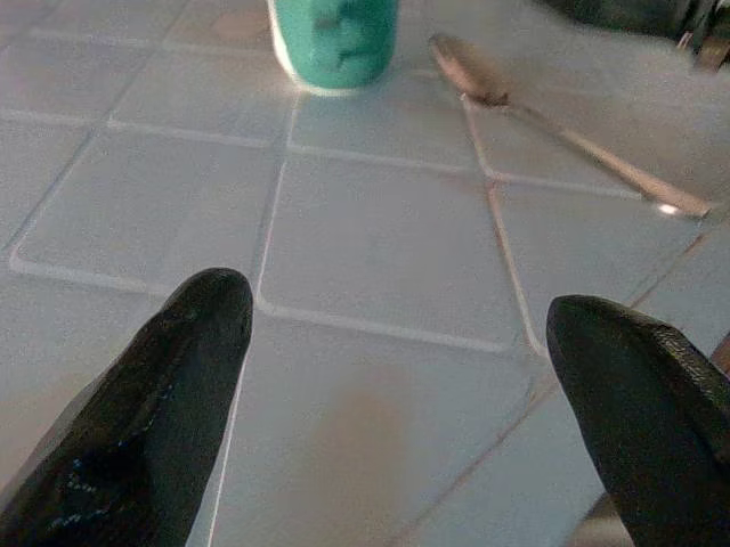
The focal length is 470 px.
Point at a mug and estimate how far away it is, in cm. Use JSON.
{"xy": [333, 45], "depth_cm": 25.6}
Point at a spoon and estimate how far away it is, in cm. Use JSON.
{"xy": [549, 125], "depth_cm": 27.8}
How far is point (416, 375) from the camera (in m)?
0.165
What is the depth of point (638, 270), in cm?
20.4
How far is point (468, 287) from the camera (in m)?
0.193
